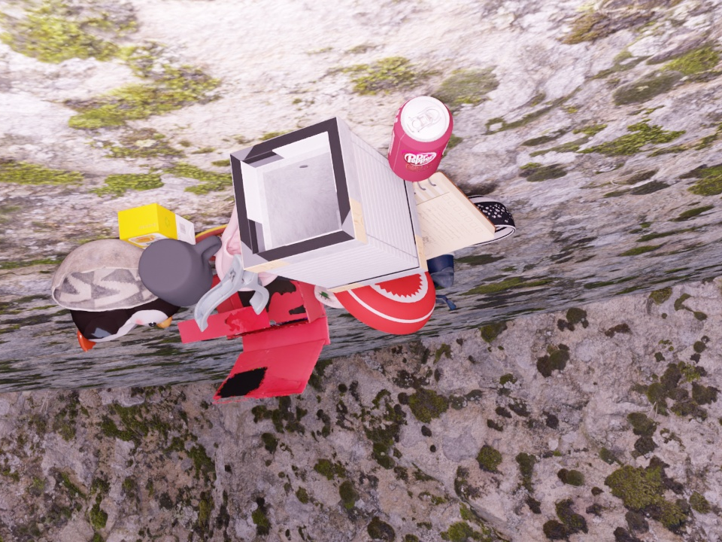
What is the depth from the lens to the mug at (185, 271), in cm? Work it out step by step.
Edge pixels: (138, 271), (212, 271)
Physical size parallel to the image plane ≈ 10.6 cm
Size in pixels = 212 - 138 = 74 px
Focal length ≈ 690 px
Distance from the camera = focal length · physical size / size in pixels = 690 · 10.6 / 74 = 98.8 cm
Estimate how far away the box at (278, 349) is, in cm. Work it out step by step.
Edge pixels: (302, 282), (239, 401)
Physical size parallel to the image plane ≈ 25.1 cm
Size in pixels = √((302 - 239)² + (401 - 282)²) = 135 px
Distance from the camera = focal length · physical size / size in pixels = 690 · 25.1 / 135 = 128.3 cm
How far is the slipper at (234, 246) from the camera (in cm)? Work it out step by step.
Edge pixels: (234, 207), (275, 278)
Physical size parallel to the image plane ≈ 12.1 cm
Size in pixels = √((275 - 234)² + (278 - 207)²) = 82 px
Distance from the camera = focal length · physical size / size in pixels = 690 · 12.1 / 82 = 101.8 cm
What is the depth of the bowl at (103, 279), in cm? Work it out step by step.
Edge pixels: (52, 297), (157, 297)
Physical size parallel to the image plane ≈ 16.4 cm
Size in pixels = 157 - 52 = 105 px
Distance from the camera = focal length · physical size / size in pixels = 690 · 16.4 / 105 = 107.8 cm
